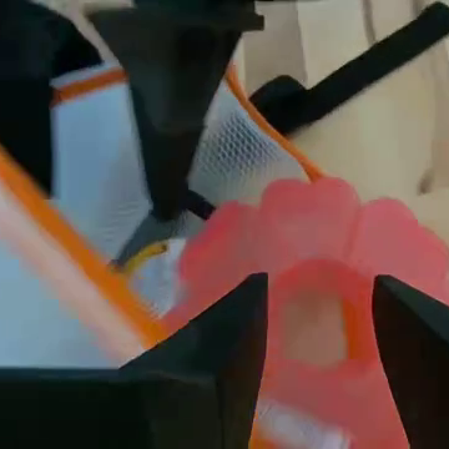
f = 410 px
wrist cam up-down from the tool axis to the narrow black strap at column 293, row 105 (centimeters; count up as positive):
4.0
the narrow black strap at column 293, row 105 distance from viewpoint (centimeters):
27.8
the narrow black strap at column 293, row 105 offset left or right of the fingertips (centimeters; count right as positive):
-0.3
